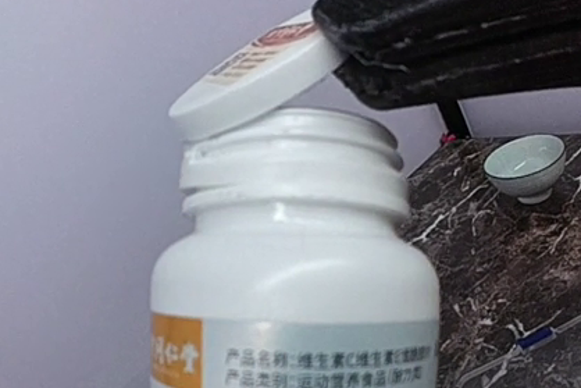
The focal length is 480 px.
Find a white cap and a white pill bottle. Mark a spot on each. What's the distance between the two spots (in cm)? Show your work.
White cap: pixel (291, 57), depth ≈ 6.4 cm
White pill bottle: pixel (293, 363), depth ≈ 5.7 cm
Gap across the image ≈ 4.1 cm
Depth gap = 6.4 − 5.7 = 0.7 cm
Total distance = √(gap across the image² + depth gap²) = √(4.1² + 0.7²) = 4.2 cm
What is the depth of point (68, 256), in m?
0.580
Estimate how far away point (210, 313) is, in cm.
6.1
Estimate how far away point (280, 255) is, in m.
0.060
